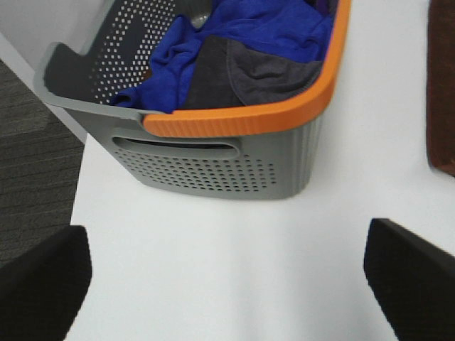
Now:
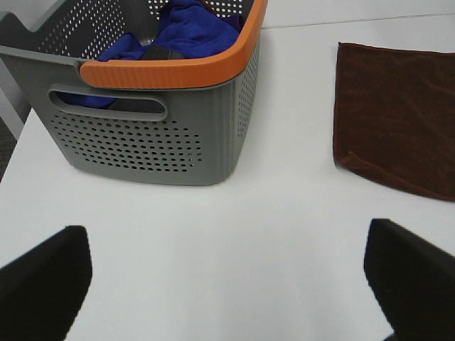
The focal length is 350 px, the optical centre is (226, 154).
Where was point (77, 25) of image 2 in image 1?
[127, 26]
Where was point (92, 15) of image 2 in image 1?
[141, 8]
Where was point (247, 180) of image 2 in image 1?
[324, 191]
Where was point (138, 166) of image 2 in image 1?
[207, 187]
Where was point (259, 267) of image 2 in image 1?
[346, 298]
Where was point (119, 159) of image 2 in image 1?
[188, 182]
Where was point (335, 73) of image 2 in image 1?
[424, 40]
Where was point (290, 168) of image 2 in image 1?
[374, 175]
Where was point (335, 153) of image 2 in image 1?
[430, 154]
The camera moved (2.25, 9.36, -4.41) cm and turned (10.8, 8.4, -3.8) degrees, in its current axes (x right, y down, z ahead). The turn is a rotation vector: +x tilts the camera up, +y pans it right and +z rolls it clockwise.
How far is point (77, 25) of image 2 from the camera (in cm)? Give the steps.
Same point in image 1: (127, 26)
Lens distortion: small
Corrected for the turn = (127, 26) rotated by (-10.8, -8.4, 3.8) degrees = (82, 84)
Shift in y = 84 − 25 = 59 px
Pixels from centre = 84 − 154 = -70 px
Depth = (focal length × move down − pixels from centre × move ahead) ÷ shift = (350 × 9.36 − (-70) × (-4.41)) ÷ 59 = (3276 − 308.7) ÷ 59 = 2967.3 ÷ 59 = 50.3 cm
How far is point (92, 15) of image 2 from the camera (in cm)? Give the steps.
Same point in image 1: (141, 8)
Lens distortion: small
Corrected for the turn = (141, 8) rotated by (-10.8, -8.4, 3.8) degrees = (99, 69)
Shift in y = 69 − 15 = 54 px
Pixels from centre = 69 − 154 = -85 px
Depth = (focal length × move down − pixels from centre × move ahead) ÷ shift = (350 × 9.36 − (-85) × (-4.41)) ÷ 54 = (3276 − 374.85) ÷ 54 = 2901.15 ÷ 54 = 53.7 cm
